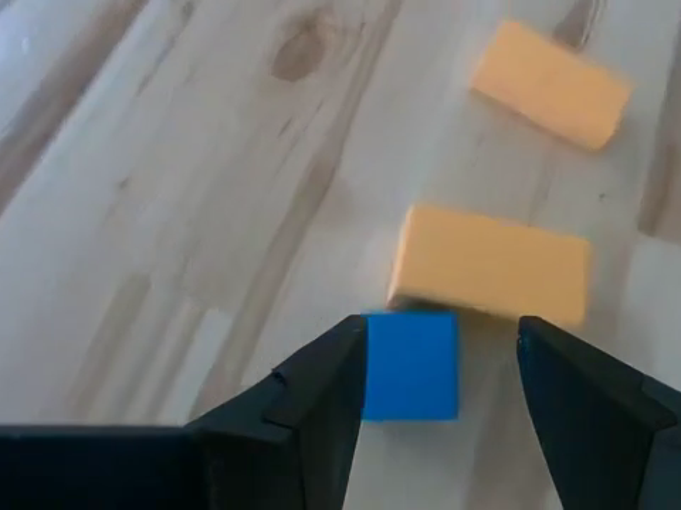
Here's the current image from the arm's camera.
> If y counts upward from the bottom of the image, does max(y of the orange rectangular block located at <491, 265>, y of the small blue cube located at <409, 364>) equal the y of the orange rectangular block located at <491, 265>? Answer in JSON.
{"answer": "yes"}
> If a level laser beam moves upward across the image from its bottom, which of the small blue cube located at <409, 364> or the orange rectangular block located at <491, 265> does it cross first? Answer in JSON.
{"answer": "the small blue cube"}
